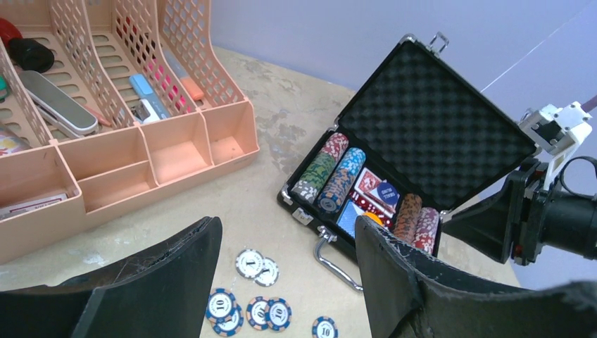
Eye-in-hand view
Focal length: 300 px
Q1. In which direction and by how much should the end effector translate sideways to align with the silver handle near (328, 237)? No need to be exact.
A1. right 46 millimetres

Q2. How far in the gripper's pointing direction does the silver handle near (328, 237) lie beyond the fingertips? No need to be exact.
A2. 155 millimetres

